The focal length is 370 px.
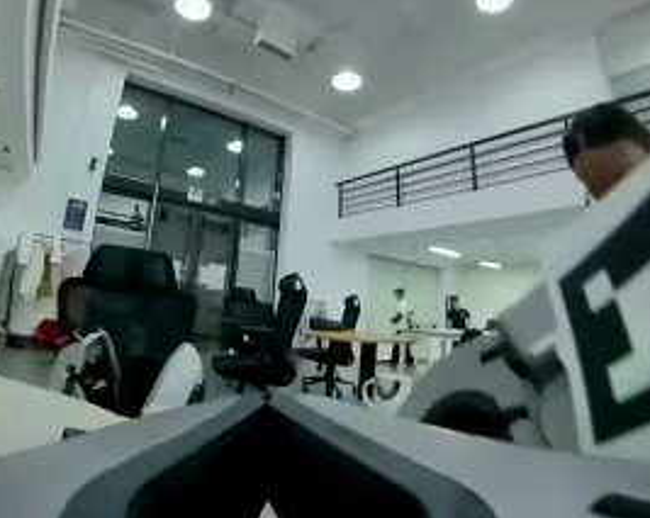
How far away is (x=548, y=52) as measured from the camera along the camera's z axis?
506.2 centimetres

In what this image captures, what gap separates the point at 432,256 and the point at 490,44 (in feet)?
14.127

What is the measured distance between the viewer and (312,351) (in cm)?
413.2

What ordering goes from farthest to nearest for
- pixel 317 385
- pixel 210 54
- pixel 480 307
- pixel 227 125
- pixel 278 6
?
1. pixel 480 307
2. pixel 227 125
3. pixel 210 54
4. pixel 278 6
5. pixel 317 385

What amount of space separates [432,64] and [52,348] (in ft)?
25.644

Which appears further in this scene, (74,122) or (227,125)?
(227,125)

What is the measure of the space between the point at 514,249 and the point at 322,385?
15.654 feet

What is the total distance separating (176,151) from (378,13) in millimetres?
4163

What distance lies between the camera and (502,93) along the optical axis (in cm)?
554.9

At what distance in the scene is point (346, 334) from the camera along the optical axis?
3501 mm

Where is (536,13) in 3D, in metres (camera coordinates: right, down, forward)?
(3.588, -3.822, 4.901)

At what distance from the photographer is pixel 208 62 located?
569.1 centimetres

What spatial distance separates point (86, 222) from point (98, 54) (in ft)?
9.183

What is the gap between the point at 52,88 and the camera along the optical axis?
4158 millimetres

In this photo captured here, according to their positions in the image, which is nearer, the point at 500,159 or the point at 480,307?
the point at 500,159

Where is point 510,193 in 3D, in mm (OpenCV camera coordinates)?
(2747, -916, 5209)

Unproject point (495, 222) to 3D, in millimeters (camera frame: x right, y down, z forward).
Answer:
(2605, -516, 5466)

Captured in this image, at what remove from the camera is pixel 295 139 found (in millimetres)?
7153

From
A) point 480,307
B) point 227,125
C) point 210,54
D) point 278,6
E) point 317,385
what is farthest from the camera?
point 480,307

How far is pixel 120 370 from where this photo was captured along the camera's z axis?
1.083 m

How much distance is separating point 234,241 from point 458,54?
535.4 centimetres

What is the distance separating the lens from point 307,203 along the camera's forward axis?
719.1 cm
